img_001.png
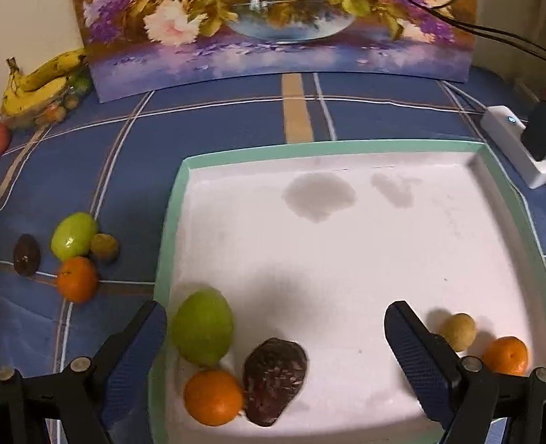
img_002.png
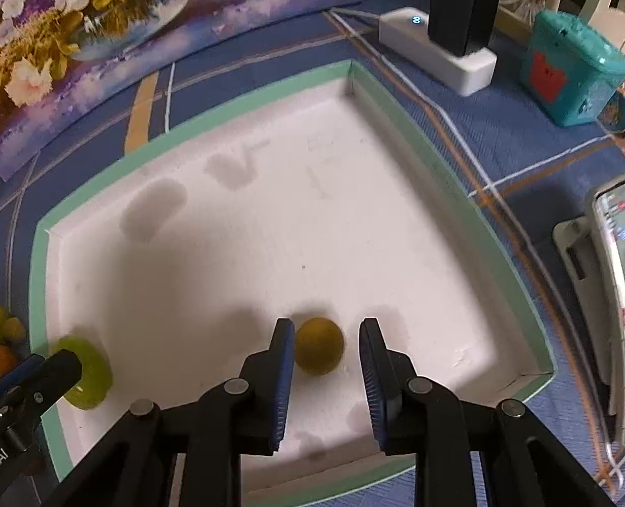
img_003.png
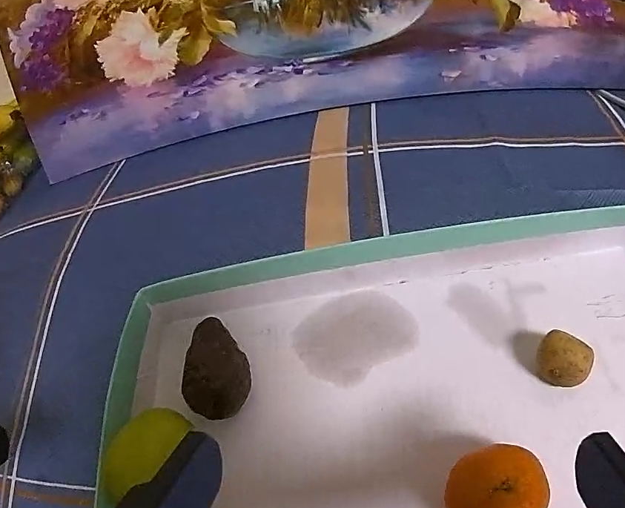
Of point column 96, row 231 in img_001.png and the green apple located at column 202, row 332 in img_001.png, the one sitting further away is point column 96, row 231 in img_001.png.
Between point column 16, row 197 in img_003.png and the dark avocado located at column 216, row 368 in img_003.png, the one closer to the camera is the dark avocado located at column 216, row 368 in img_003.png.
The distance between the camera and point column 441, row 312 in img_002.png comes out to 14.9 centimetres.
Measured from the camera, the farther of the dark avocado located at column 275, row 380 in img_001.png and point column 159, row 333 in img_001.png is the dark avocado located at column 275, row 380 in img_001.png.
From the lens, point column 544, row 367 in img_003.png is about 16.7 centimetres away.
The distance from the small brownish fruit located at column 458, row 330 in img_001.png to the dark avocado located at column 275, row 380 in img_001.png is 11.9 centimetres.
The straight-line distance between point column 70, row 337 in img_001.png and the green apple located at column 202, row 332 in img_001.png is 13.5 centimetres.
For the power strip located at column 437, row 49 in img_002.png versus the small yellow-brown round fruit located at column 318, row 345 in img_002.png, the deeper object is the power strip.
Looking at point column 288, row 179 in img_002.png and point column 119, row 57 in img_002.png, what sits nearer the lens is point column 288, row 179 in img_002.png.
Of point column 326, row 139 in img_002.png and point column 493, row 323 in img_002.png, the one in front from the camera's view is point column 493, row 323 in img_002.png.
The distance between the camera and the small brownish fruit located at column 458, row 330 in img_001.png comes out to 14.9 centimetres.
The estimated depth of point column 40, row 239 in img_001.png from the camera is 23.9 centimetres.
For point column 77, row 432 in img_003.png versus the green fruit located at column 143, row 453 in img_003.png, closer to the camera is the green fruit located at column 143, row 453 in img_003.png.
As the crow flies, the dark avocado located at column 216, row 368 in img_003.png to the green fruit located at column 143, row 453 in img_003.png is 4.9 centimetres.
